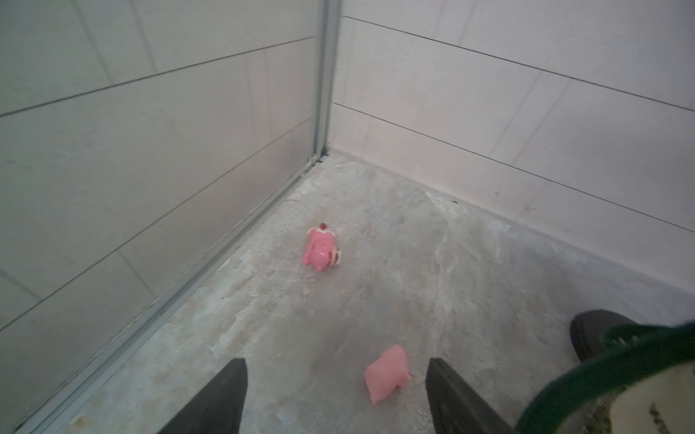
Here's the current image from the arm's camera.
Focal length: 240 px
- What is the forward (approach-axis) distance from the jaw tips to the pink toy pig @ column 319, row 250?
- ~19.2 cm
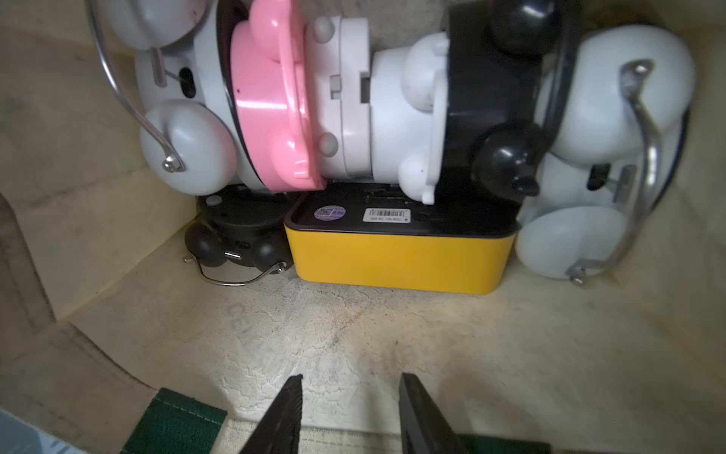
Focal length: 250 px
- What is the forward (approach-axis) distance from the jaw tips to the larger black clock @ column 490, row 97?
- ~4.3 cm
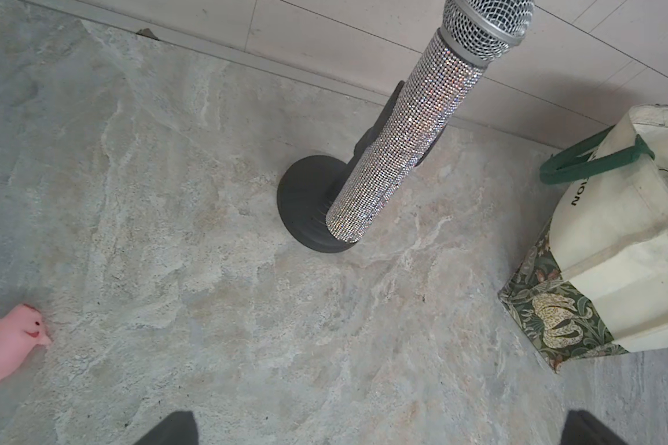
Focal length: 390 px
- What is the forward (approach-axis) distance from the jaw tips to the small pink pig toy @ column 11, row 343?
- ~13.5 cm
